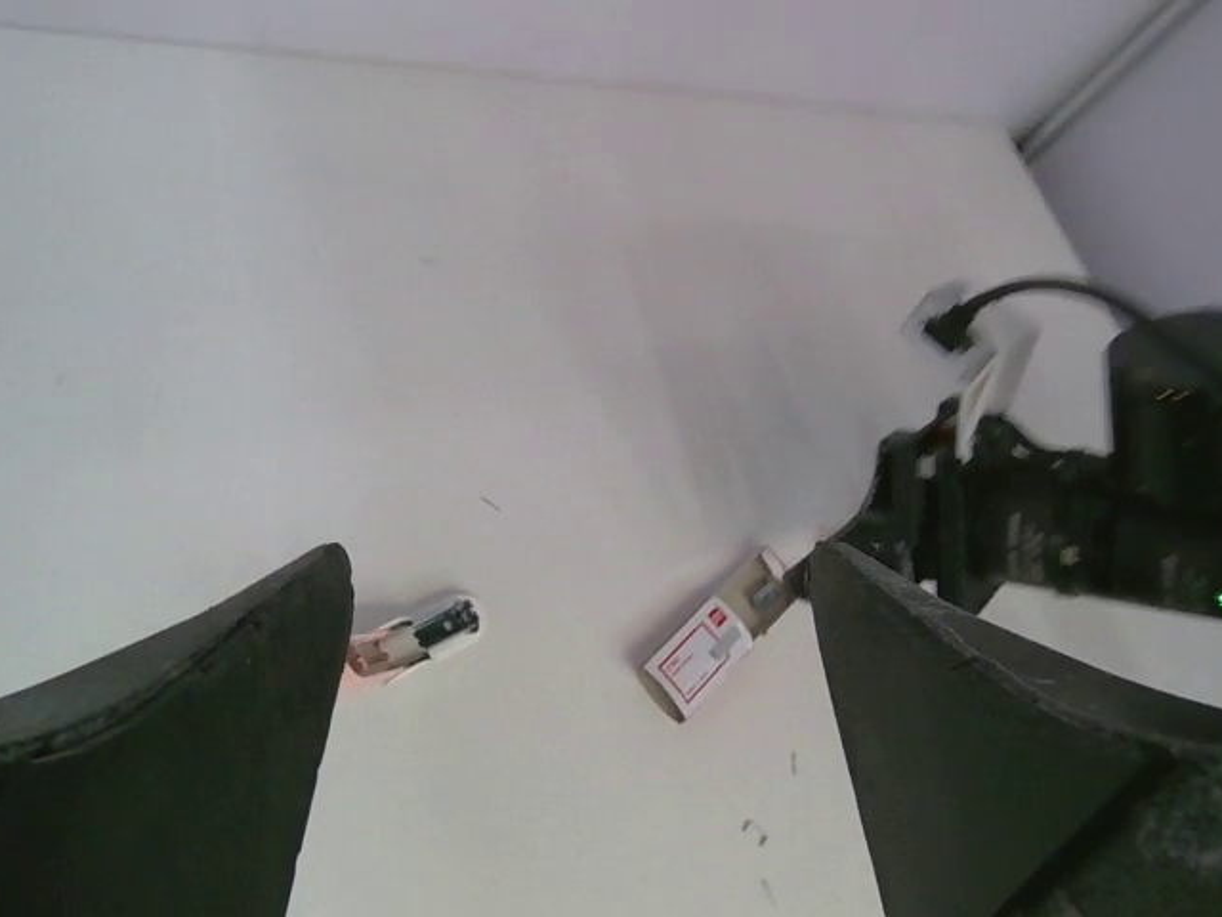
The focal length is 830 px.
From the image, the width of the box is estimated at 4 cm.
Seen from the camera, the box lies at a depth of 47 cm.
